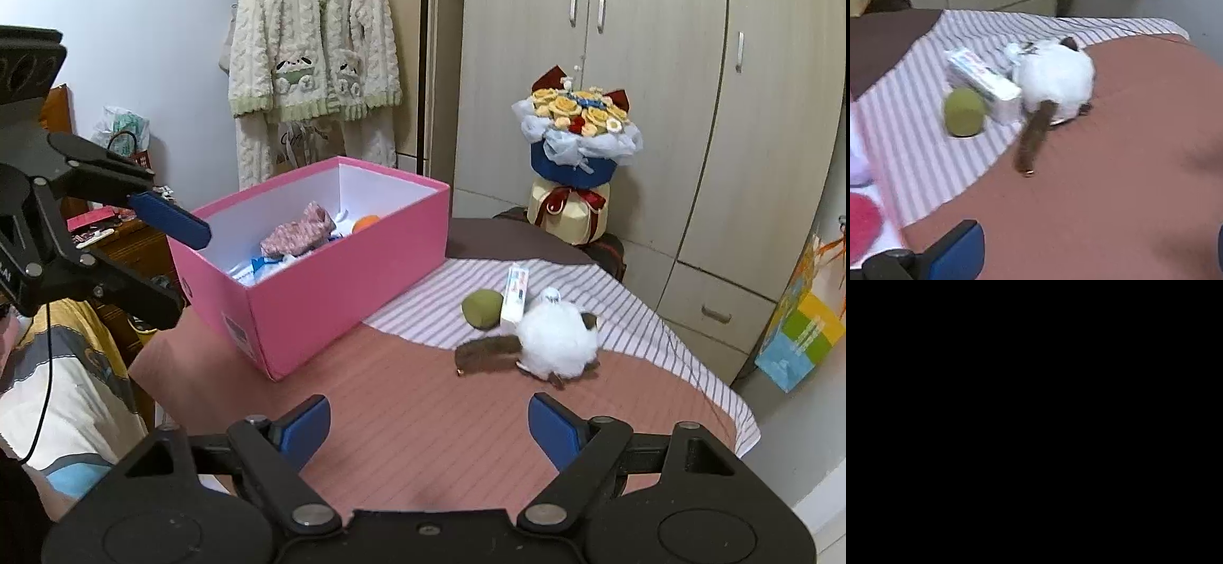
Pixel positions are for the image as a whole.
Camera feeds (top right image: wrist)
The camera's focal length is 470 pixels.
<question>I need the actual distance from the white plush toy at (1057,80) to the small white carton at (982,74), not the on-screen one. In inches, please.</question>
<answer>2.8 inches</answer>
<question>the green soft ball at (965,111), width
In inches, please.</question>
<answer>1.7 inches</answer>
